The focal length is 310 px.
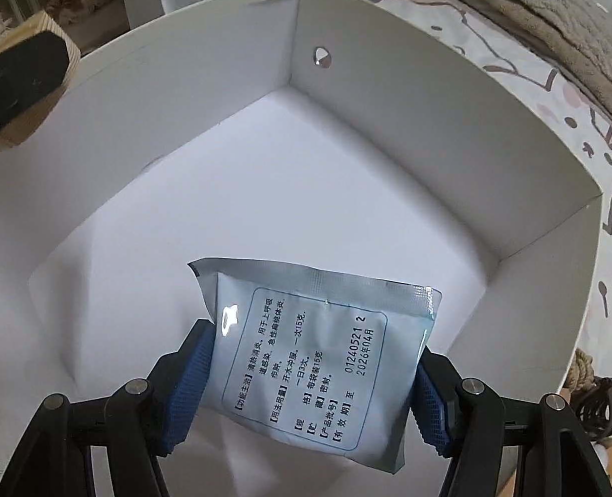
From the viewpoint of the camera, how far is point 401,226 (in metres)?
0.22

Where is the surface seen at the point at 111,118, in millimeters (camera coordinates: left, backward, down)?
(125, -156, -83)

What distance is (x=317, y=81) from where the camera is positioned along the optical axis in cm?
24.3

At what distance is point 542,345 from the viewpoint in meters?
0.10

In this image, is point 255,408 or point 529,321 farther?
point 529,321

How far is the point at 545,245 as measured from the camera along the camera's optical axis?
159 mm

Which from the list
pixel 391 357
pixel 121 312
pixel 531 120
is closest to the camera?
pixel 391 357

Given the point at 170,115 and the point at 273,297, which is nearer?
the point at 273,297

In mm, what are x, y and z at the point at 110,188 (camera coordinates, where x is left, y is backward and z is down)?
(148, -198, -45)

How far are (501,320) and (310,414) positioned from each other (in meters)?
0.13

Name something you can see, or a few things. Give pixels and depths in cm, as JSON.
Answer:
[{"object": "white box", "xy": [402, 66], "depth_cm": 17.7}, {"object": "silver-blue sachet", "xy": [310, 364], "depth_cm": 9.3}]

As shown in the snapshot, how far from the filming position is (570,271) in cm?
11.4

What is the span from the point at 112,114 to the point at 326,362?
7.40 inches

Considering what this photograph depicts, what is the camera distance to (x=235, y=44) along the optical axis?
0.19m

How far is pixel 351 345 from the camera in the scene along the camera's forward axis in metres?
0.09

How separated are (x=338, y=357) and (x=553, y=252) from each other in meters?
0.15

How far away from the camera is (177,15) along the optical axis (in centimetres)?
13.4

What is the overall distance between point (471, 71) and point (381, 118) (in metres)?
0.09
